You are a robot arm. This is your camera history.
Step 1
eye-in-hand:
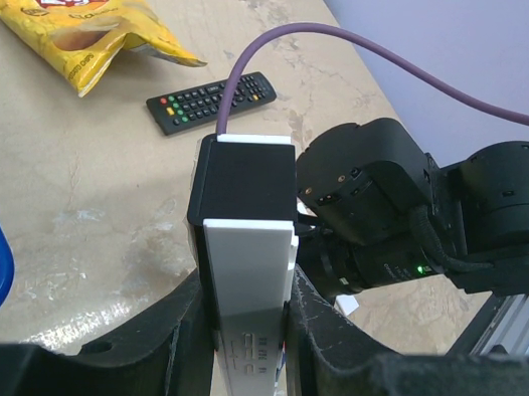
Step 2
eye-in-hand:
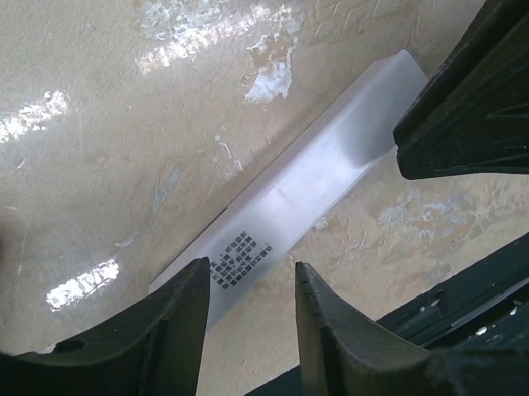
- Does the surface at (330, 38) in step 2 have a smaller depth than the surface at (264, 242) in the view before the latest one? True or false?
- false
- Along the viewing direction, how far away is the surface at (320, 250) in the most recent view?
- 20.1 cm
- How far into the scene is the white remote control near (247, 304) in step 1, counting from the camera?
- 10.5 cm
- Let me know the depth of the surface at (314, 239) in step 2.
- 20.0 cm
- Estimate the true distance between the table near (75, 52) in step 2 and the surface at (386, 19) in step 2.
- 14.1 cm
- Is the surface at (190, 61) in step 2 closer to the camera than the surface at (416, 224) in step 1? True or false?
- true
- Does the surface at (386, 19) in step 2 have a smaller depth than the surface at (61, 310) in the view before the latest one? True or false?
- true
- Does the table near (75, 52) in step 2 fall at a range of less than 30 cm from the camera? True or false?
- true
